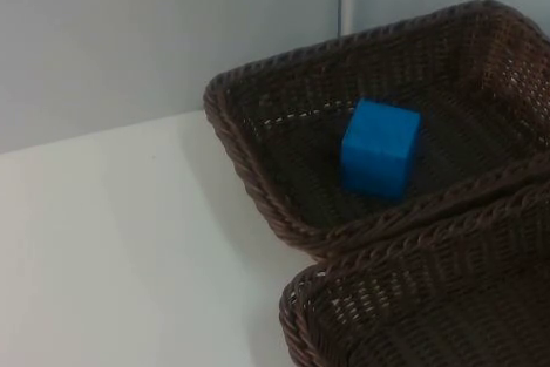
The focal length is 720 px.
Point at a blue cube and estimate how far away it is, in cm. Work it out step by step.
Location: (382, 148)
Edge pixels: (368, 195), (387, 104)
Size in the image = sqrt((387 - 368)^2 + (195 - 104)^2) = 93 px
Actual size ≈ 7.1 cm
Distance from the camera = focal length * actual size / size in the image = 720 * 7.1 / 93 = 55.0 cm
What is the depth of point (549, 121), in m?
0.609
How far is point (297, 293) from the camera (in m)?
0.450
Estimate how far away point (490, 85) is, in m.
0.649
